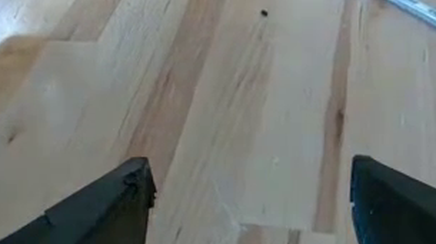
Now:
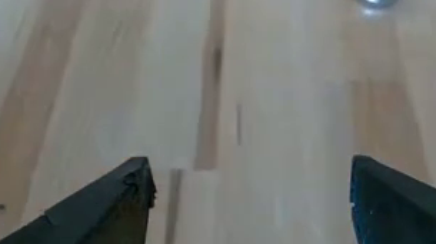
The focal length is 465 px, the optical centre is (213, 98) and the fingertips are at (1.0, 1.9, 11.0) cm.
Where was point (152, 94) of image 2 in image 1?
[271, 150]
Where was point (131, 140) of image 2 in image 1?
[247, 194]
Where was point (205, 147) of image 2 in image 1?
[324, 210]
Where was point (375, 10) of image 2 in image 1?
out of view
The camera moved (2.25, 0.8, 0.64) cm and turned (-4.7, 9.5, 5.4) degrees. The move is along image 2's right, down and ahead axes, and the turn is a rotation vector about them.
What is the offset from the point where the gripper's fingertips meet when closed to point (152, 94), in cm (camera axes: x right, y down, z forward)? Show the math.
Match in image 1: (271, 150)
Lens distortion: small
Without the rotation = (271, 150) rotated by (4.7, -9.5, -5.4) degrees = (196, 109)
Shift in x = 196 − 152 = 44 px
Pixels from centre = 196 − 213 = -17 px
Depth = (focal length × move right − pixels from centre × move ahead) / shift = (465 × 2.25 − (-17) × 0.64) / 44 = (1046.25 − (-10.88)) / 44 = 1057.13 / 44 = 24.0 cm
Right of the camera = (x − centre x) × depth / focal length = (152 − 213) × 24.0 / 465 = -3.1 cm
Down from the camera = (y − centre y) × depth / focal length = (94 − 98) × 24.0 / 465 = -0.2 cm
Offset = (right, down, depth) − fingertips = (-3.1, -0.2, 24.0) − (1.0, 1.9, 11.0) = (-4.1, -2.1, 13.0) cm
Is that point where the fingertips would close? no
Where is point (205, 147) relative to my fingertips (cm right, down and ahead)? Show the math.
Match in image 1: (324, 210)
Lens distortion: small
Without the rotation = (324, 210) rotated by (4.7, -9.5, -5.4) degrees = (252, 161)
Shift in x = 252 − 205 = 47 px
Pixels from centre = 252 − 213 = 39 px
Depth = (focal length × move right − pixels from centre × move ahead) / shift = (465 × 2.25 − 39 × 0.64) / 47 = (1046.25 − 24.96) / 47 = 1021.29 / 47 = 21.7 cm
Right of the camera = (x − centre x) × depth / focal length = (205 − 213) × 21.7 / 465 = -0.4 cm
Down from the camera = (y − centre y) × depth / focal length = (147 − 98) × 21.7 / 465 = 2.3 cm
Offset = (right, down, depth) − fingertips = (-0.4, 2.3, 21.7) − (1.0, 1.9, 11.0) = (-1.4, 0.4, 10.7) cm
Is that point where the fingertips would close? no
